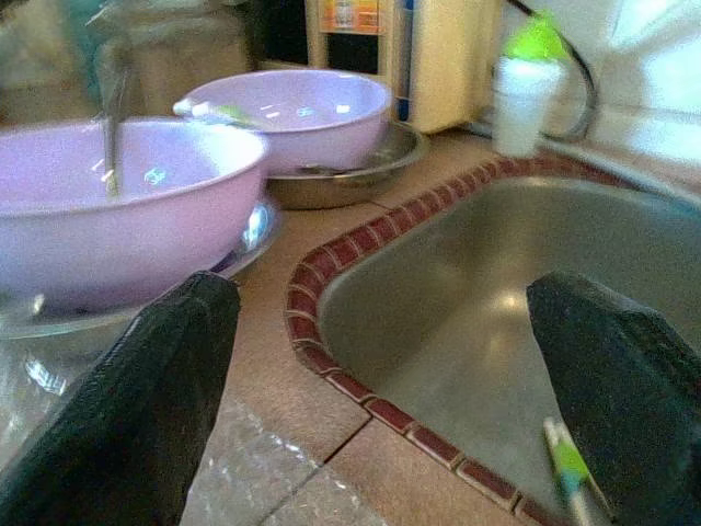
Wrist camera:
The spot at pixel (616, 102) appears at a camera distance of 0.422 m.
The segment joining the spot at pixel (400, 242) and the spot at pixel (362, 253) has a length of 0.039 m.
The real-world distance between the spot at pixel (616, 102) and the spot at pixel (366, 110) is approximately 0.265 m.
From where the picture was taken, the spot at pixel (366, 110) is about 0.327 m away.
